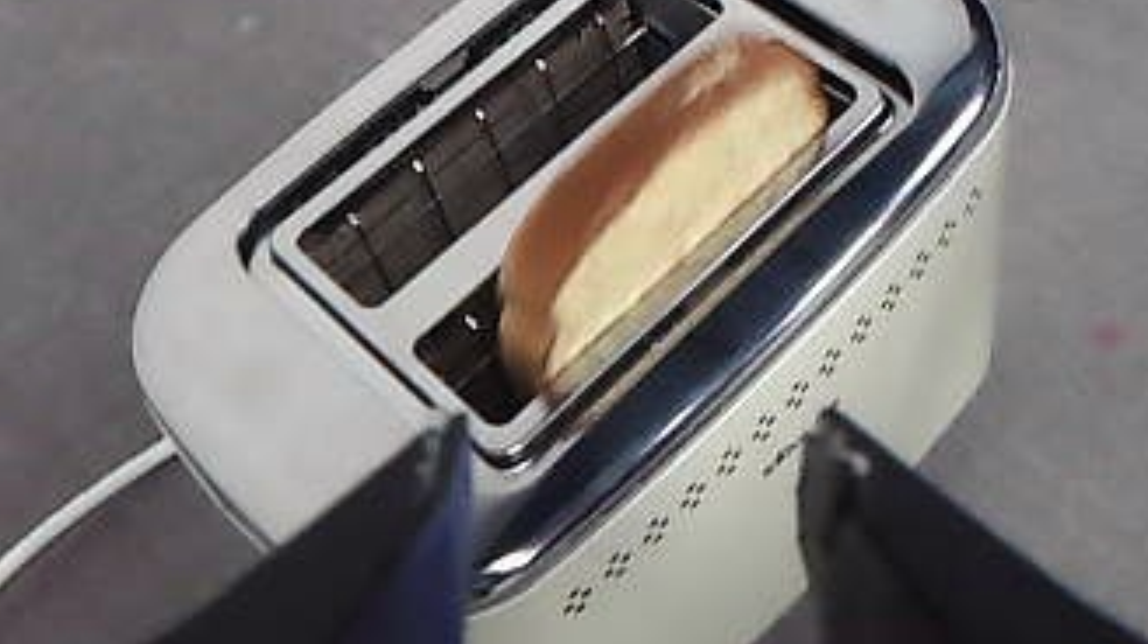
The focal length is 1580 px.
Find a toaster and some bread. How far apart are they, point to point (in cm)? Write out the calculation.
Toaster: pixel (313, 327), depth ≈ 42.7 cm
Bread: pixel (740, 110), depth ≈ 42.0 cm
Difference across the image ≈ 12.8 cm
Depth difference = 42.7 − 42.0 = 0.7 cm
Total distance = √(difference across the image² + depth difference²) = √(12.8² + 0.7²) = 12.8 cm
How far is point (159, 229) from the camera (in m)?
0.689
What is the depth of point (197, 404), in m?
0.421
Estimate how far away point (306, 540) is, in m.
0.106
